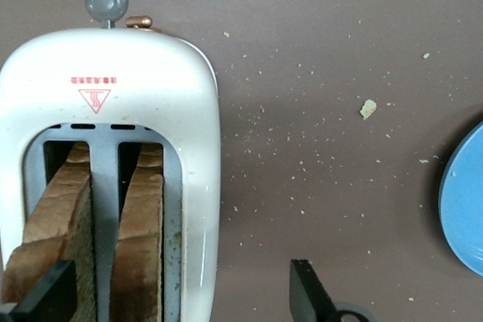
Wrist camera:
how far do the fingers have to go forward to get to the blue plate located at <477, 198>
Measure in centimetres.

around 21.0 centimetres

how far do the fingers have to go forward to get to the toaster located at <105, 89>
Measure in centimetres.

around 3.5 centimetres

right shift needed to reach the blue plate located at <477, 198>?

yes

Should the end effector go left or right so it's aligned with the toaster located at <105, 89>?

left

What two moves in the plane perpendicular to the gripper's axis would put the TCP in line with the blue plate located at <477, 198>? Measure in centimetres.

right by 29.3 centimetres, down by 2.8 centimetres

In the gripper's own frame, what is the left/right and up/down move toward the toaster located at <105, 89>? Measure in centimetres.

left by 4.3 centimetres, up by 8.1 centimetres

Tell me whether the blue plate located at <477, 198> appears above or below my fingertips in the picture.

above

